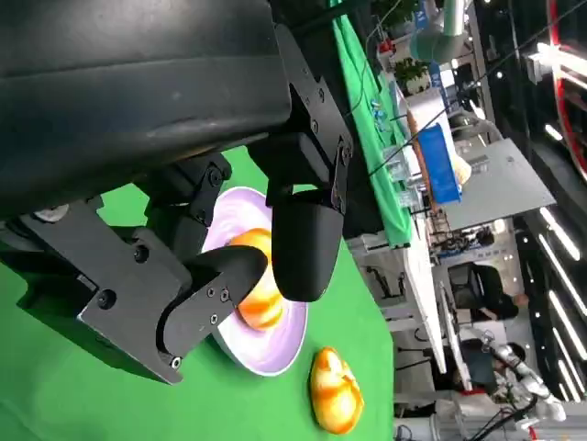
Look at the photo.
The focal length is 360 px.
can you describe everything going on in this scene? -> a black robot gripper hangs over a green-covered table, where a light purple dish holds a golden-brown item that looks like bread and a similar one sits on the green surface beside it. the view is turned sideways, and behind the table there's a busy indoor workspace with a blue bin, white tables and strip lights. a couple of people and what looks like a white robot arm are further back.
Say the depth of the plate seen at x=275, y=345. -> Roughly 0.39 m.
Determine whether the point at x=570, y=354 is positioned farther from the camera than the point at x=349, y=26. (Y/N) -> Y
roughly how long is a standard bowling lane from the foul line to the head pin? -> it's about 60 feet, or a bit over 18 metres.
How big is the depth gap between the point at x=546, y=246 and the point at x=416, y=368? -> Just about 0.78 m.
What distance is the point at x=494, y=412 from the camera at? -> That's 2.32 m.
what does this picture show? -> a black robot gripper over a light purple dish with a bread-like item in it, on a green table in a lab-like room.
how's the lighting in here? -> bright, from overhead strip lights
